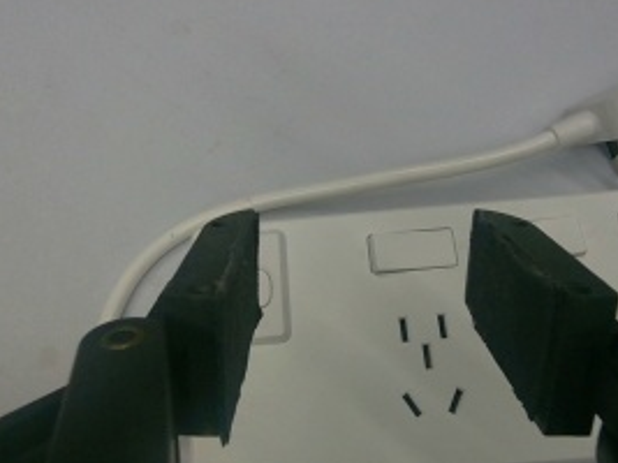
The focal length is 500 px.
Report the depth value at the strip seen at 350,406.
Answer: I'd say 159mm.
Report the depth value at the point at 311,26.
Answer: I'd say 238mm.
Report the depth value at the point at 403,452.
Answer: I'd say 154mm.
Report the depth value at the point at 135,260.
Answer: I'd say 202mm.
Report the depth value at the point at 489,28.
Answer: I'd say 231mm.
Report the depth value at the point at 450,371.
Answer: I'd say 160mm.
